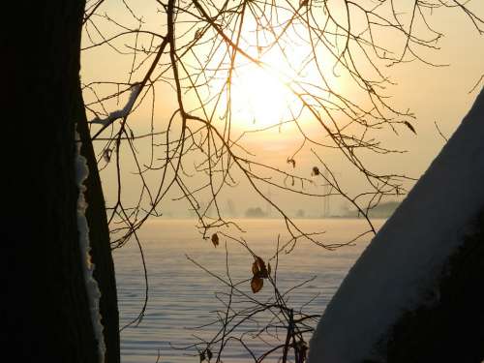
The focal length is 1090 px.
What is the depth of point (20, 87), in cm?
181.3
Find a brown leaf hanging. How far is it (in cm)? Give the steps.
Location: (258, 274)
Endpoints: (257, 291), (260, 258)
Size in the image = √((260 - 257)² + (291 - 258)²) = 33 px
Real size ≈ 9.0 cm
Distance from the camera = focal length × real size / size in the image = 1090 × 9.0 / 33 = 297.3 cm
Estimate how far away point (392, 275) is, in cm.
169.1
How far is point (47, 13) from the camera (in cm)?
181.6
